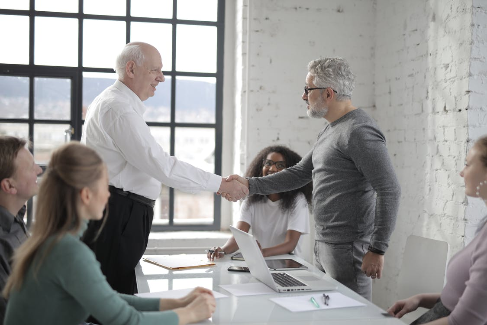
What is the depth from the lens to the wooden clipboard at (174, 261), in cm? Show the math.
Edge pixels: (143, 260), (206, 258)
Physical size across the line of sight ≈ 29.1 cm
Apparent size = sqrt((206 - 143)^2 + (260 - 258)^2) = 63 px
Focal length ≈ 500 px
Distance from the camera = focal length * physical size / apparent size = 500 * 29.1 / 63 = 231.0 cm
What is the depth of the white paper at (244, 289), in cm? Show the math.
Edge pixels: (220, 286), (275, 292)
Physical size across the line of sight ≈ 20.0 cm
Apparent size = sqrt((275 - 220)^2 + (292 - 286)^2) = 55 px
Distance from the camera = focal length * physical size / apparent size = 500 * 20.0 / 55 = 181.8 cm
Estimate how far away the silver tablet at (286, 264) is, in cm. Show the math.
Edge pixels: (268, 267), (307, 266)
Physical size across the line of sight ≈ 17.4 cm
Apparent size = sqrt((307 - 268)^2 + (267 - 266)^2) = 39 px
Distance from the camera = focal length * physical size / apparent size = 500 * 17.4 / 39 = 223.1 cm
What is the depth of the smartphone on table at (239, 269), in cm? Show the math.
Edge pixels: (227, 269), (249, 270)
Physical size across the line of sight ≈ 9.5 cm
Apparent size = sqrt((249 - 227)^2 + (270 - 269)^2) = 22 px
Distance from the camera = focal length * physical size / apparent size = 500 * 9.5 / 22 = 215.9 cm
